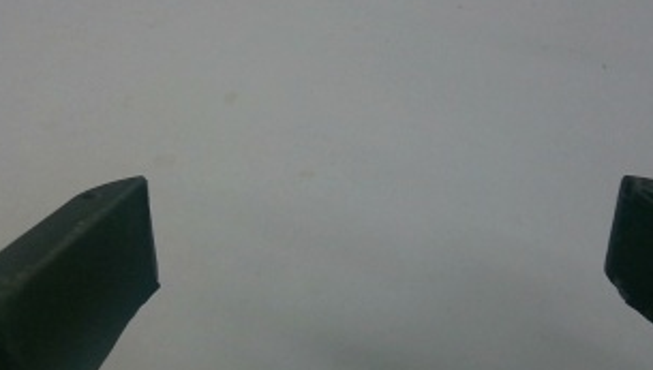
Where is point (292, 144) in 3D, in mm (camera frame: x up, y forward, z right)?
(17, 194, -14)

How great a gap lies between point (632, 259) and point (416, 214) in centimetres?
8.7

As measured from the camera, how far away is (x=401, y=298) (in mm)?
147

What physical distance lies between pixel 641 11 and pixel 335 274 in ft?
0.739

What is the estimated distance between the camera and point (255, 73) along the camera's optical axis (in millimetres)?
227

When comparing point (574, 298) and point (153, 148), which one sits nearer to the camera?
point (574, 298)

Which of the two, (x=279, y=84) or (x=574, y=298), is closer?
(x=574, y=298)

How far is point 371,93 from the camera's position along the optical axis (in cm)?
21.2

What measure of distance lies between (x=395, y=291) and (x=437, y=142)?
0.070m

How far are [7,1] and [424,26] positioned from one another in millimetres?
262

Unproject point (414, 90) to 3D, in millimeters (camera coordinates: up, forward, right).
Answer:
(43, 211, 40)

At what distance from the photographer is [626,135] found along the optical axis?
0.185m

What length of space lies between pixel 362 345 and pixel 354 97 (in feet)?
0.371

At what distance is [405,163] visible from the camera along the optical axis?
0.183 m

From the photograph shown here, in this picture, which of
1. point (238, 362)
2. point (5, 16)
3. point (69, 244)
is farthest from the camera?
point (5, 16)

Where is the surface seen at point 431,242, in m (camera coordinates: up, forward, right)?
(-0.020, 0.159, 0.036)

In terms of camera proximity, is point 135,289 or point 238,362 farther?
point 238,362

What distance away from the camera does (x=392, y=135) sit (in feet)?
0.635

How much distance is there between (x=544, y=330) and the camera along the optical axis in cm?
13.7

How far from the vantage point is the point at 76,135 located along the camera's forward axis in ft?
0.677

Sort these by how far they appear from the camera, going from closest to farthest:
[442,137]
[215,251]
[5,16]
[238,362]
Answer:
[238,362]
[215,251]
[442,137]
[5,16]

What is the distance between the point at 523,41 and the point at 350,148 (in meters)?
0.115

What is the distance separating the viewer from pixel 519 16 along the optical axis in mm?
246
